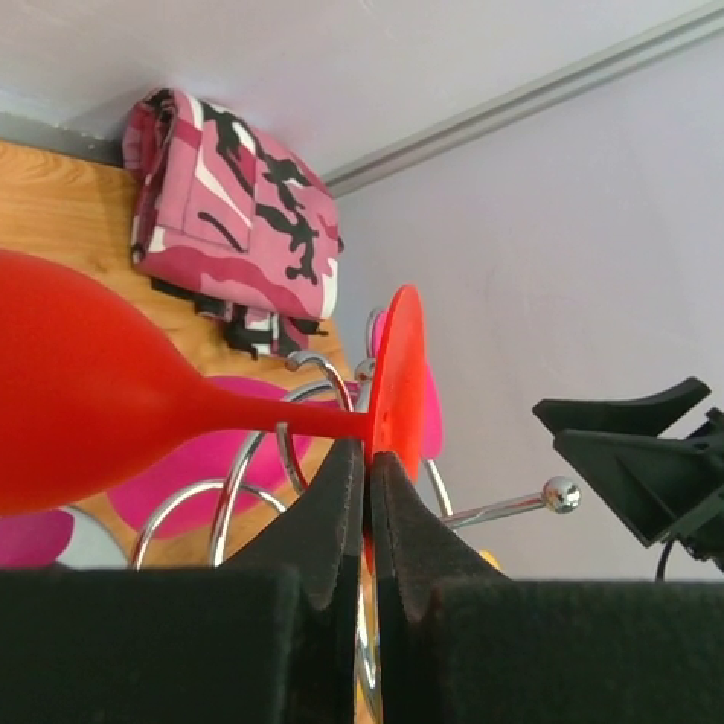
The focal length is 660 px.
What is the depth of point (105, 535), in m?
0.411
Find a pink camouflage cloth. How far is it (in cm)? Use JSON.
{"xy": [237, 243], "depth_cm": 57.5}
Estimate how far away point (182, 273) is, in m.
0.542
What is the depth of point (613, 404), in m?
0.455
